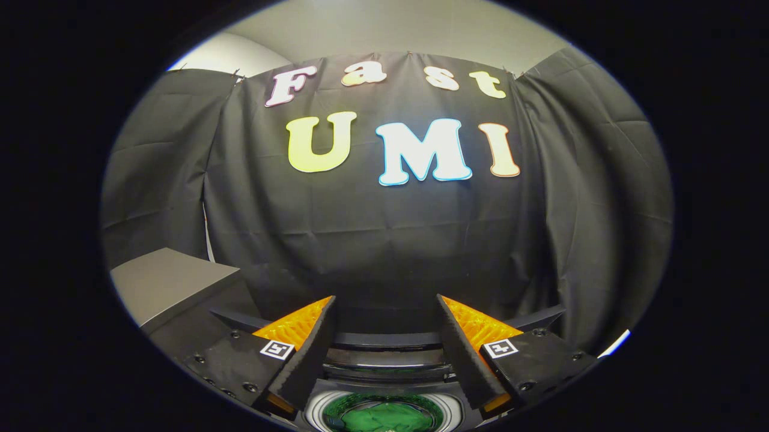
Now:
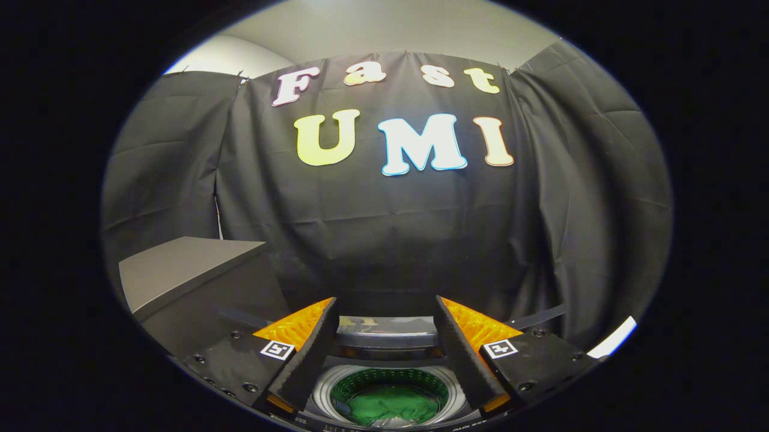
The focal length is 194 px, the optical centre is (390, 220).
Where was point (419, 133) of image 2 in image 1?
[420, 139]
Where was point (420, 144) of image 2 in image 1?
[421, 152]
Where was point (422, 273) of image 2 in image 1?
[418, 290]
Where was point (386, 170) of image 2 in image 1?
[383, 179]
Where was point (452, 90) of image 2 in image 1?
[456, 94]
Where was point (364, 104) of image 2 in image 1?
[362, 106]
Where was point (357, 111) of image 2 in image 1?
[353, 114]
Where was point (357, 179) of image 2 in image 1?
[351, 188]
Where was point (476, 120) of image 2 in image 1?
[481, 126]
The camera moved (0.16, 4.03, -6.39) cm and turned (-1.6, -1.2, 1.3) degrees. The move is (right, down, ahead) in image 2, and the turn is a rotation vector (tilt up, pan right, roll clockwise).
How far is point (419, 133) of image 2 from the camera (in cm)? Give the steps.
In image 1: (420, 139)
Lens distortion: too large to triangulate
Depth ~ 76.0 cm
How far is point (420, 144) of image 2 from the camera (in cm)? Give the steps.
In image 1: (421, 152)
Lens distortion: too large to triangulate
Depth ~ 76.4 cm
